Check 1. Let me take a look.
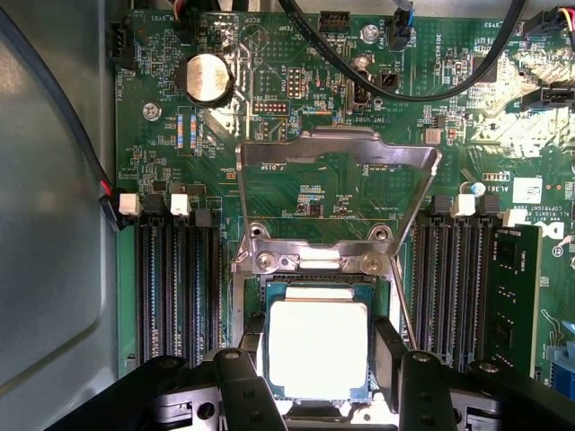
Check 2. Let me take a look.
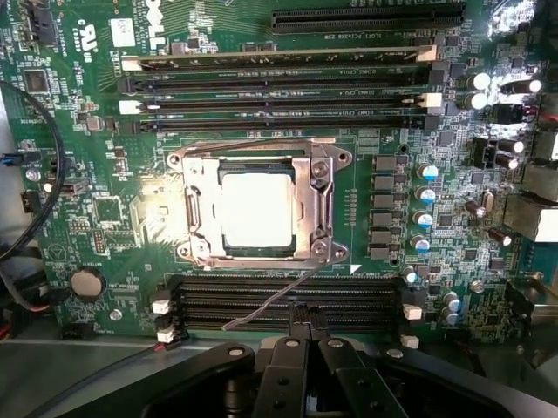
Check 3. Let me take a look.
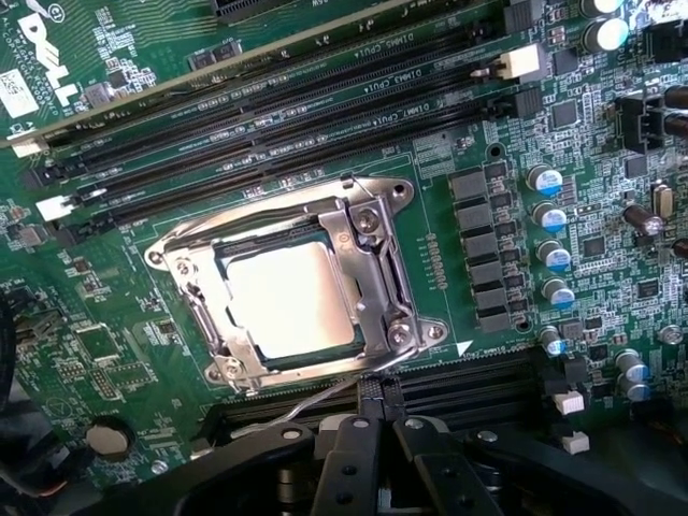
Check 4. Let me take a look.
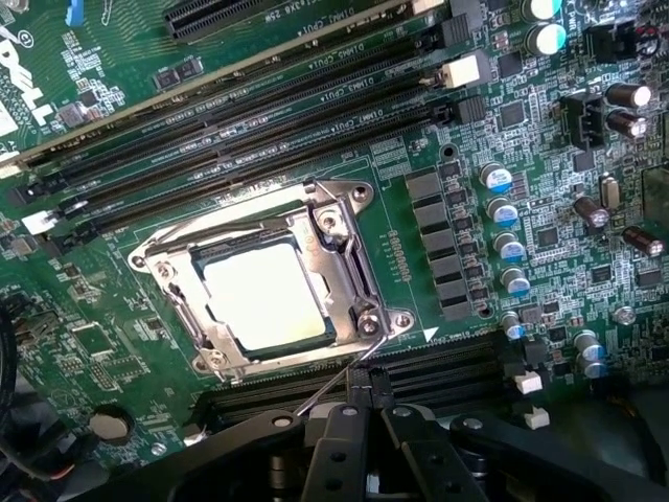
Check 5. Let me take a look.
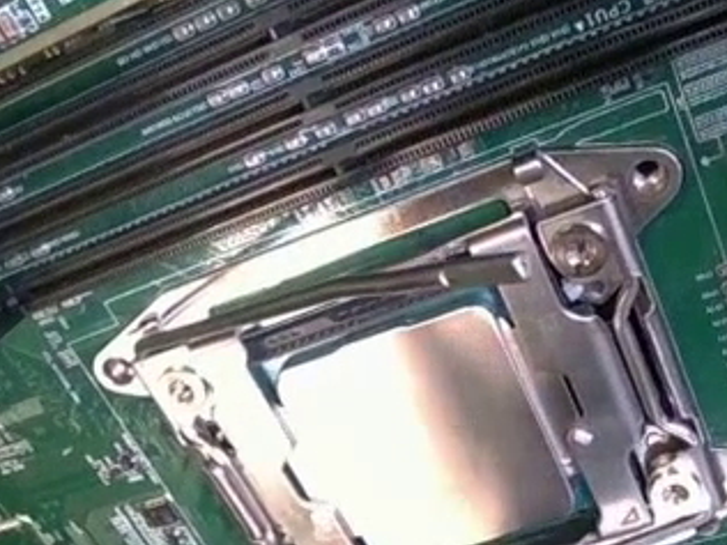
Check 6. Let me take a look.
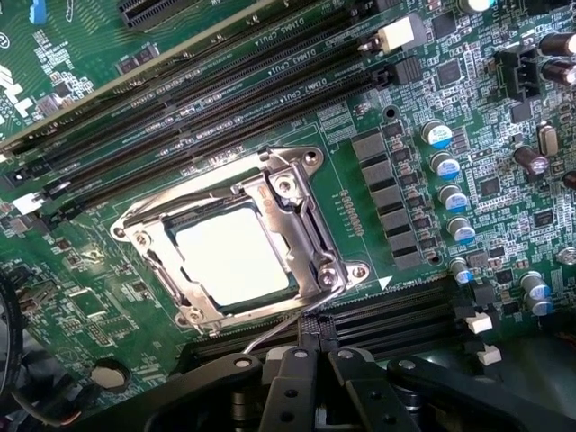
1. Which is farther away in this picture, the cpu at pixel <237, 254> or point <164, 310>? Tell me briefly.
That would be point <164, 310>.
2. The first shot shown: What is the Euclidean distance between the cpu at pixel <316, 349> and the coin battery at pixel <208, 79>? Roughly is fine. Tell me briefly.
About 12 cm apart.
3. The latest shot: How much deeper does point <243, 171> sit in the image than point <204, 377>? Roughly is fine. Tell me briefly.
Around 5 cm deeper.
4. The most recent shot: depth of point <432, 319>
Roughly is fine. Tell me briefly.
It's roughly 16 cm from the lens.
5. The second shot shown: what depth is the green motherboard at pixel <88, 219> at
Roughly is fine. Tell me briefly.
It's about 21 cm away.
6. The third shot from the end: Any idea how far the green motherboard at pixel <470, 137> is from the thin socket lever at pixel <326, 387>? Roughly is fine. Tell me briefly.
I'd say 12 cm.
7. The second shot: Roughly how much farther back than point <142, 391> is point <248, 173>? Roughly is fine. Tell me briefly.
By about 11 cm.
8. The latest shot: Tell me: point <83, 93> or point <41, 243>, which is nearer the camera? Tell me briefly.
Going with point <83, 93>.
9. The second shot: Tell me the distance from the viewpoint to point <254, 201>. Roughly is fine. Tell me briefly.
Its depth is about 19 cm.
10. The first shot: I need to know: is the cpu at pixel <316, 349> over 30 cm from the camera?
No.
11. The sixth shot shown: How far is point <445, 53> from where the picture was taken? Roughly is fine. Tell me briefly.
Maybe 11 cm.
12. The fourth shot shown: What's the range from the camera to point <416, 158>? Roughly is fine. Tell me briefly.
I'd say 14 cm.
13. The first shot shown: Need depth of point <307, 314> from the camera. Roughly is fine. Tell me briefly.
15 cm, roughly.
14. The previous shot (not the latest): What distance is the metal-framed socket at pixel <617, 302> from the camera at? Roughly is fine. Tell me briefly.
13 cm.
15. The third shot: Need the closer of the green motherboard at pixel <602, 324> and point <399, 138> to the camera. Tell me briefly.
Point <399, 138> is the nearer one.
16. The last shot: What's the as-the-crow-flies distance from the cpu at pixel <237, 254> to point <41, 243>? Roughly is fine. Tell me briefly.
Estimated: 10 cm.
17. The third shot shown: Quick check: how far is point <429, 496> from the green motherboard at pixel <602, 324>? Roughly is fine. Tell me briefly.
Looks like 11 cm.
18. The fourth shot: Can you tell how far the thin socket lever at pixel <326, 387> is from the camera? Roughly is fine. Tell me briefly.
I'd estimate 18 cm.
